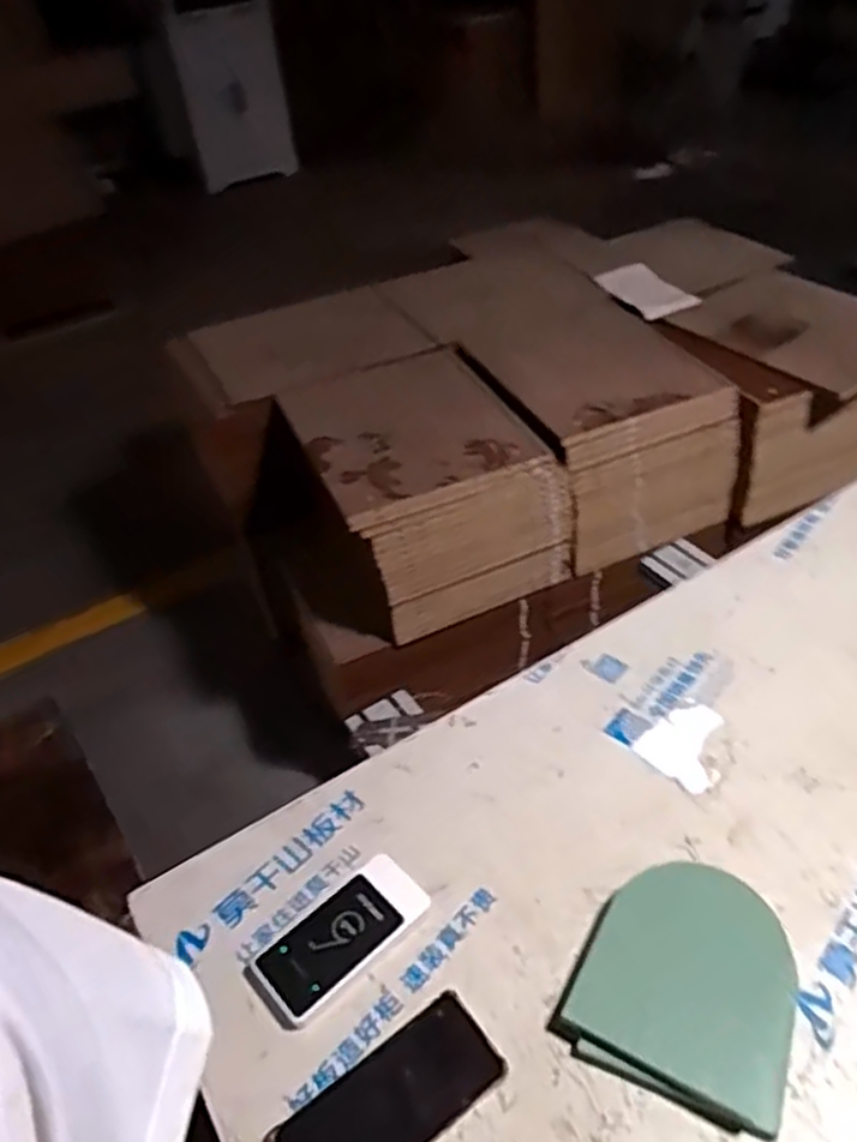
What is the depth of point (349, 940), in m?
0.707
